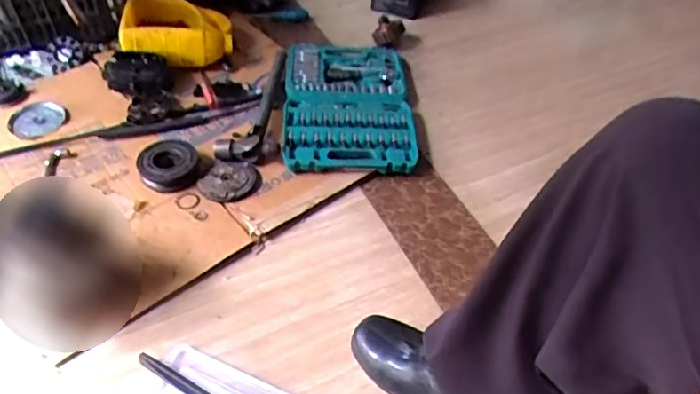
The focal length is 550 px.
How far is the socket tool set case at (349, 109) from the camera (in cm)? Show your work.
Edge pixels: (282, 125), (415, 125)
Physical span ≈ 26.2 cm
Span in pixels = 415 - 282 = 133 px
Depth = focal length · physical span / span in pixels = 550 · 26.2 / 133 = 108.3 cm
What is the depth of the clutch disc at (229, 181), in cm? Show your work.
Edge pixels: (197, 180), (259, 185)
Physical span ≈ 10.8 cm
Span in pixels = √((259 - 197)² + (185 - 180)²) = 62 px
Depth = focal length · physical span / span in pixels = 550 · 10.8 / 62 = 95.8 cm
